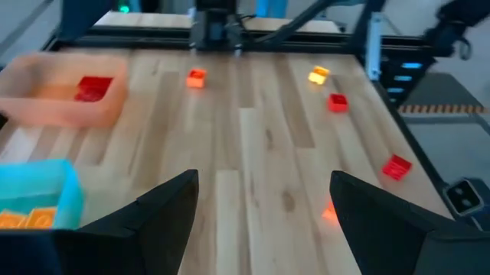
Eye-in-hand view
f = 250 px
What distance lies between the teal bin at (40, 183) and the tips of the gripper?
1) 160 mm
2) 247 mm
3) 381 mm
3
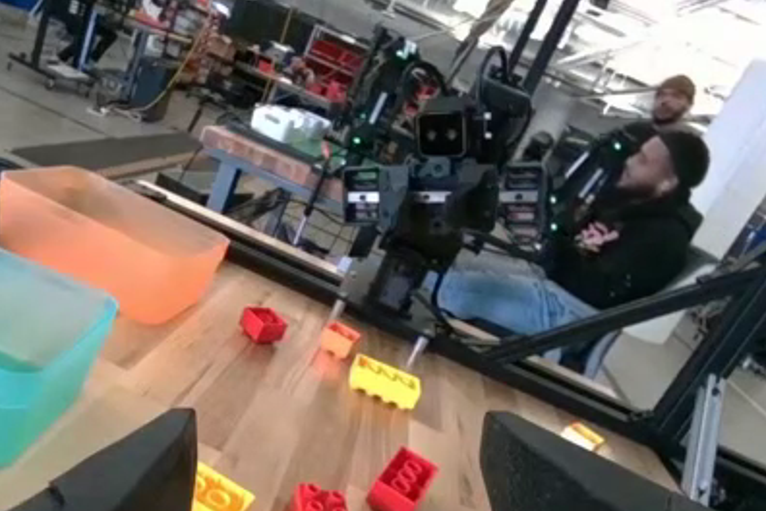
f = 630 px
What distance lies between the yellow-orange block at (223, 500) and the tips of the gripper?
1) 510 mm
2) 249 mm
2
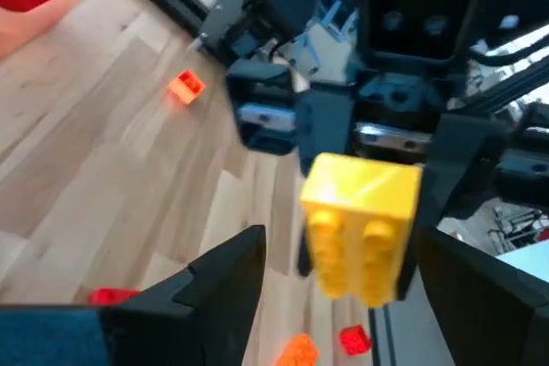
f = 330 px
What distance lies between the orange bin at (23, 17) and the tips of the gripper?
1) 311 mm
2) 159 mm
1
